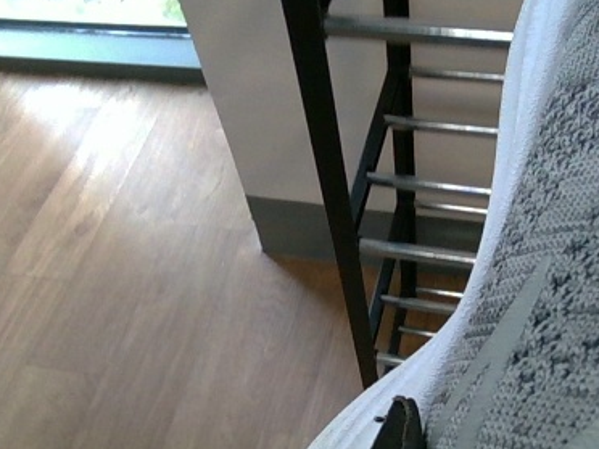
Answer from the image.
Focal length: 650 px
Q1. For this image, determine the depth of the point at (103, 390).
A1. About 78.3 cm.

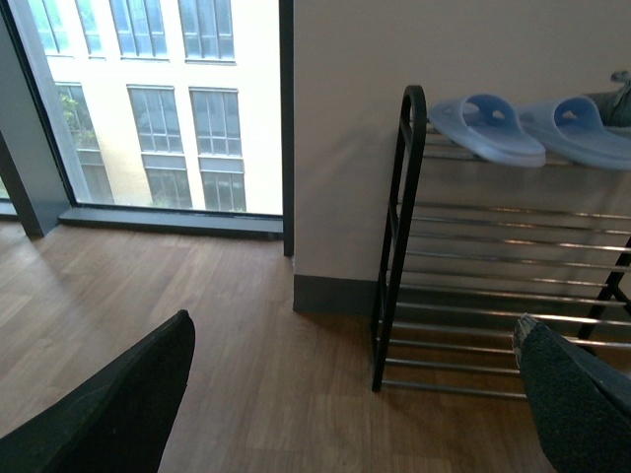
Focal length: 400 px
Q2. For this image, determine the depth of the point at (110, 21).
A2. About 111.8 cm.

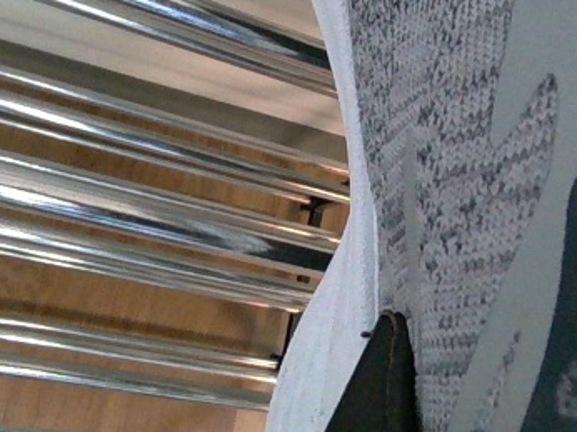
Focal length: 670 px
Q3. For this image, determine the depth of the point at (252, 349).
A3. About 68.8 cm.

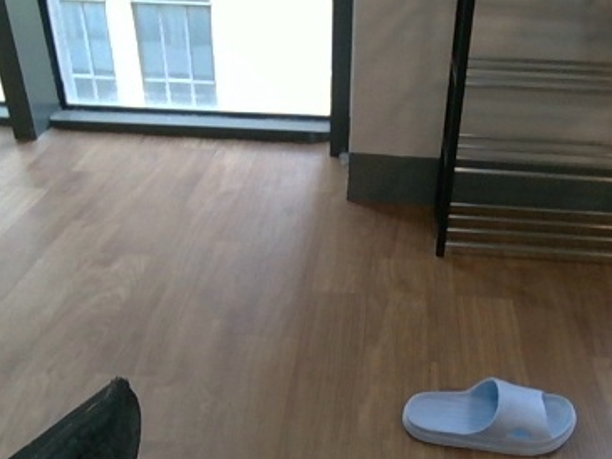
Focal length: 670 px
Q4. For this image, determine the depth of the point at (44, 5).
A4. About 169.7 cm.

